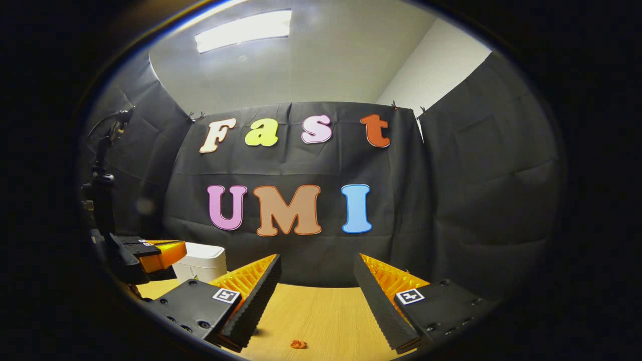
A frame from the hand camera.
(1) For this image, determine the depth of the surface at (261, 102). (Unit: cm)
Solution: Approximately 183.7 centimeters.
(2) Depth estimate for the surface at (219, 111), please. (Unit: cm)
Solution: The camera is 176.6 centimeters from the surface at (219, 111).
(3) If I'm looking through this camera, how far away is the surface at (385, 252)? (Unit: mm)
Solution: It's roughly 782 millimeters from the lens.
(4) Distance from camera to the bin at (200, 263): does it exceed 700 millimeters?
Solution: Nope
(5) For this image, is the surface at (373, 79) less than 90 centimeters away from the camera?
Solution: Nope
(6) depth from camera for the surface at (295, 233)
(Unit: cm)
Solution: 85.5 centimeters, roughly.
